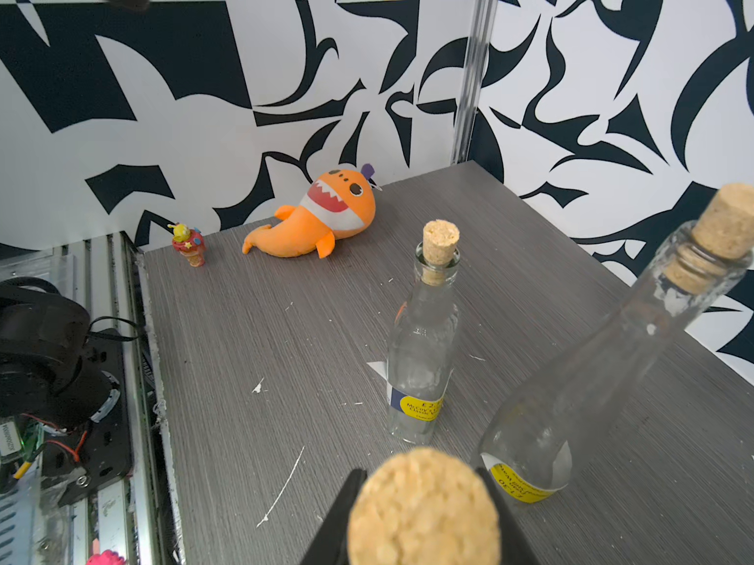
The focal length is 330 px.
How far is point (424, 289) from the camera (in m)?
0.208
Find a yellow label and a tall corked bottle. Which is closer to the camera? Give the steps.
Yellow label: at (417, 408), depth ≈ 29.8 cm
Tall corked bottle: at (538, 443), depth ≈ 22.7 cm
Depths: 22.7 < 29.8
Answer: tall corked bottle
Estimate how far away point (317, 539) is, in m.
0.068
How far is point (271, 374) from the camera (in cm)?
42.3
